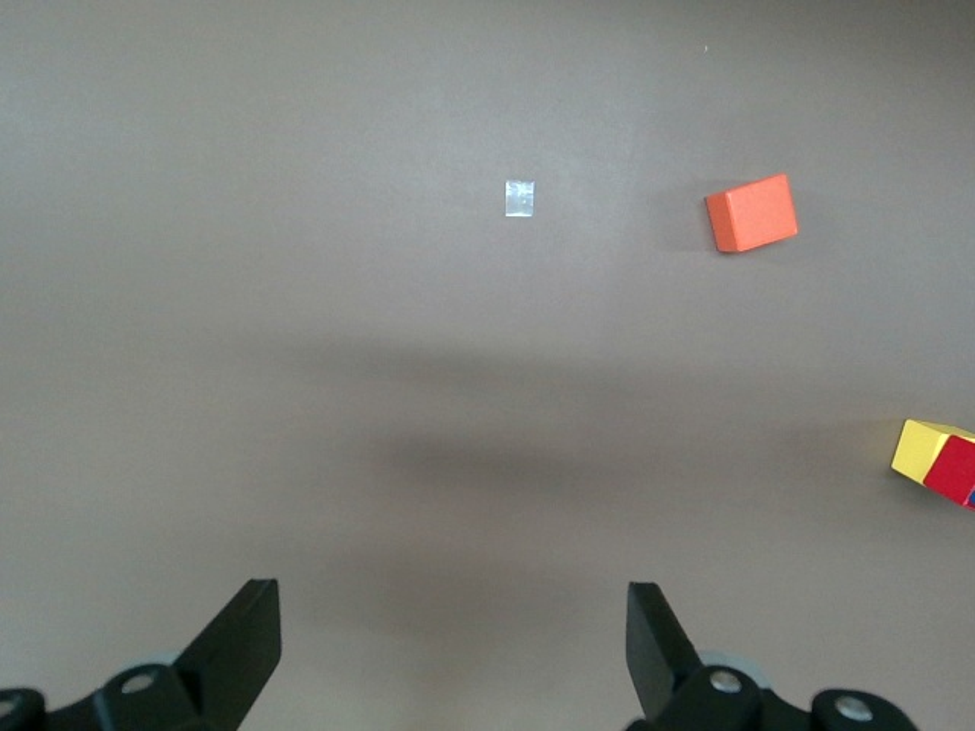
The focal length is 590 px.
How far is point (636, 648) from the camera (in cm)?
14.3
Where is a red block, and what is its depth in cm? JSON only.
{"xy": [949, 478], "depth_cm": 48.4}
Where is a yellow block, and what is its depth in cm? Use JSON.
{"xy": [922, 437], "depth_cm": 52.3}
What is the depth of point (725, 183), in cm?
50.8
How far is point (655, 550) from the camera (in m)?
0.579
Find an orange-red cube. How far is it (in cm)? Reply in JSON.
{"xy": [753, 213], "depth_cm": 46.8}
